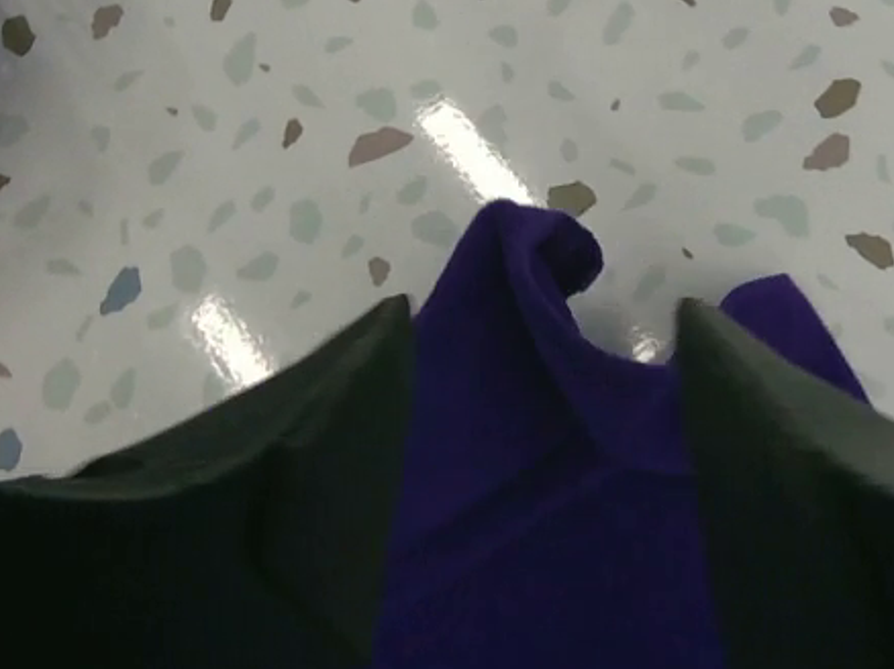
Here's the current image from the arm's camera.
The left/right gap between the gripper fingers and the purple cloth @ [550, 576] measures 0.1 cm right.
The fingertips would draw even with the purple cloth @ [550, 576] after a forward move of 0.5 cm.
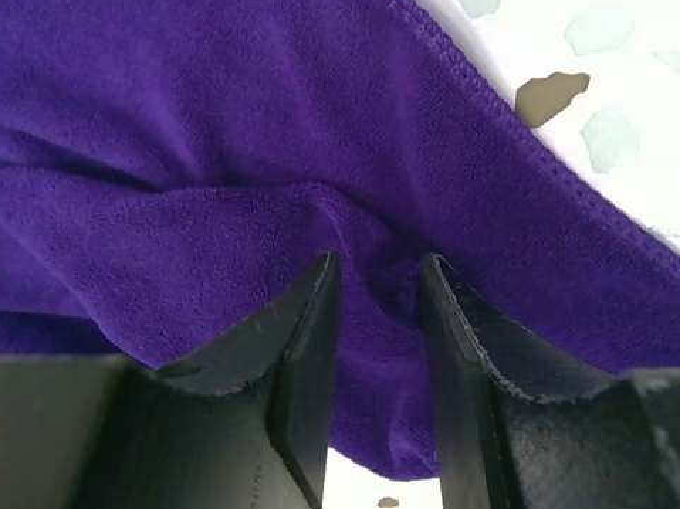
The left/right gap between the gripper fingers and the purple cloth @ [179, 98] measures 6.0 cm left.
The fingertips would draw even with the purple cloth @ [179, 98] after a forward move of 4.8 cm.
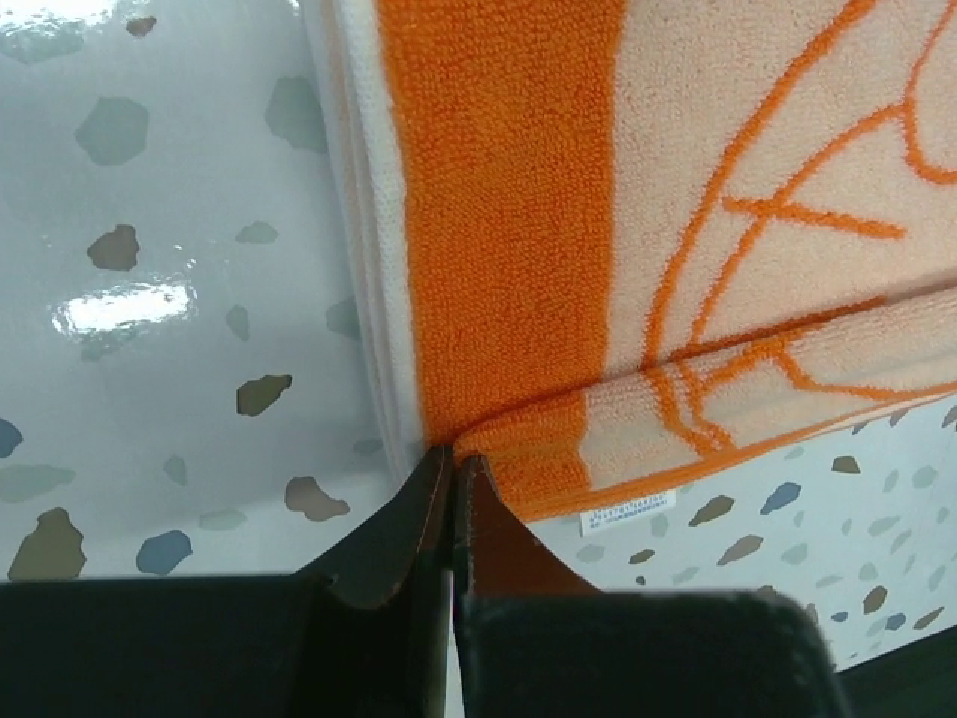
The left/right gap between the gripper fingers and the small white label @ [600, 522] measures 4.7 cm right.
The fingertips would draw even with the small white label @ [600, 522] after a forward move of 1.1 cm.
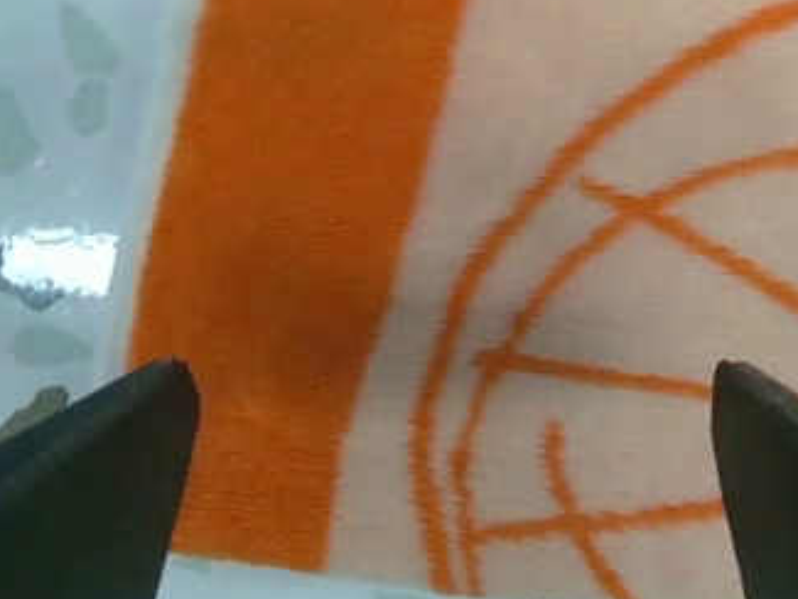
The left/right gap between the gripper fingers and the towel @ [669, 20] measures 4.0 cm right.
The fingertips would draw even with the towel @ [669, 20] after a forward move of 6.7 cm.
